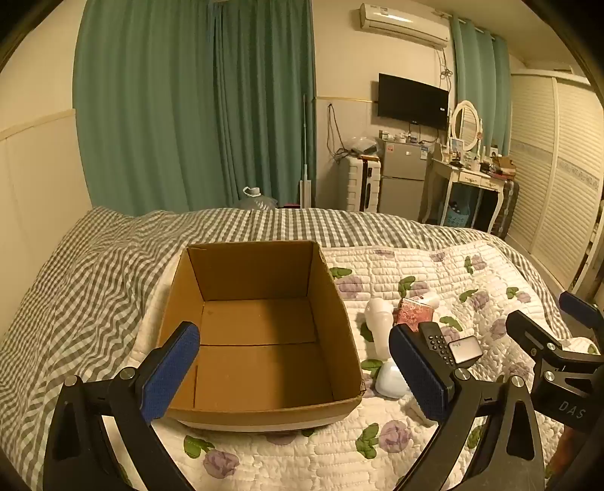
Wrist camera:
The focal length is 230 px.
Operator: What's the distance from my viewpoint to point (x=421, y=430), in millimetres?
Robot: 191 millimetres
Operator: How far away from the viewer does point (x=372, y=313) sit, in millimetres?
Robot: 321 millimetres
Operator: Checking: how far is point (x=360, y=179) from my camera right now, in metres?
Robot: 1.639 metres
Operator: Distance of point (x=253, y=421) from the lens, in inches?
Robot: 6.2 inches
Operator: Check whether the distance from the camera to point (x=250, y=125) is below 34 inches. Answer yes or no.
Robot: No
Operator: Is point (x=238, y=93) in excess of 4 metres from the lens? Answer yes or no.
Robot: No
